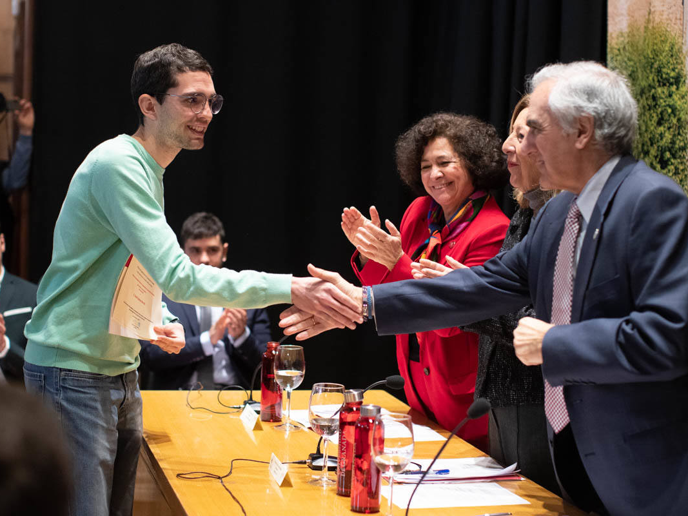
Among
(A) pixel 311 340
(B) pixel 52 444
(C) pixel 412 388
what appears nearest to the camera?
(B) pixel 52 444

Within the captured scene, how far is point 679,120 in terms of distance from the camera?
291 cm

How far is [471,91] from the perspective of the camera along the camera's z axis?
4.46 meters

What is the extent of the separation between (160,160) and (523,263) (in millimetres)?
1041

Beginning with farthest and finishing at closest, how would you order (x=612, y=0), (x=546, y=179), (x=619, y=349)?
(x=612, y=0)
(x=546, y=179)
(x=619, y=349)

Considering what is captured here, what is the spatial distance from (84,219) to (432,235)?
1380 millimetres

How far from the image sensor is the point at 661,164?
118 inches

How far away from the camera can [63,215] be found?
203 centimetres

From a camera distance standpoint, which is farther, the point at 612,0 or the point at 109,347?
the point at 612,0

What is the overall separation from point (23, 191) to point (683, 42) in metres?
3.64

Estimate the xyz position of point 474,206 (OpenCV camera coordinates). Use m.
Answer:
(0.49, -0.19, 2.86)

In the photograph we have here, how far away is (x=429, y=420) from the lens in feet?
8.53

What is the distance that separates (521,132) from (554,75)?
541mm

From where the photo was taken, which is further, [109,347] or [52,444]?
[109,347]

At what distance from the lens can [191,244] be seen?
400 centimetres

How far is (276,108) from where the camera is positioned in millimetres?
5063

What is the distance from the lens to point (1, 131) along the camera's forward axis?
4.54 meters

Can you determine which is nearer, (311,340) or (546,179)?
(546,179)

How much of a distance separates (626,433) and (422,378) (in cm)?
124

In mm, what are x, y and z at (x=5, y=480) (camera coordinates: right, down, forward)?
(-288, 189, 657)

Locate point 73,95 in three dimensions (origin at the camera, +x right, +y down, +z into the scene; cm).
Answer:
(-164, -99, 467)

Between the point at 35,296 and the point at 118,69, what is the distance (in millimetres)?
1508

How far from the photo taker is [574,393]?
5.13ft
